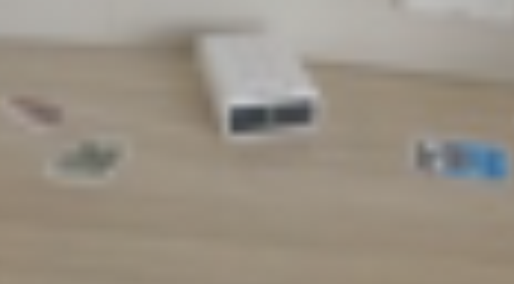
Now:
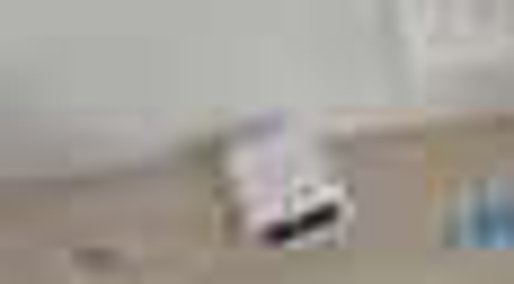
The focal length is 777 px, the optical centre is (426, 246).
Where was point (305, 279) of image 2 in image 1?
[268, 169]
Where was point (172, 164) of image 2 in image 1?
[138, 48]
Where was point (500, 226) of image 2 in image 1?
[474, 164]
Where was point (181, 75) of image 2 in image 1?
out of view
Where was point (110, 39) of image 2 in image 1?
out of view
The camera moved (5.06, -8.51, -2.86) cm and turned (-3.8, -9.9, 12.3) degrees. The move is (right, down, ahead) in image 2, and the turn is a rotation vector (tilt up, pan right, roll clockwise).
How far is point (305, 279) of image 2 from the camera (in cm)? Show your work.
In image 1: (268, 169)
Lens distortion: small
Corrected for the turn = (268, 169) rotated by (3.8, 9.9, -12.3) degrees = (385, 140)
Shift in y = 140 − 279 = -139 px
Pixels from centre = 140 − 246 = -106 px
Depth = (focal length × move down − pixels from centre × move ahead) / shift = (777 × (-8.51) − (-106) × (-2.86)) / (-139) = (-6612.27 − 303.16) / (-139) = -6915.43 / (-139) = 49.8 cm
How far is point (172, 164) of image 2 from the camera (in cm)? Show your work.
In image 1: (138, 48)
Lens distortion: too large to triangulate
Estimated depth ≈ 62.9 cm
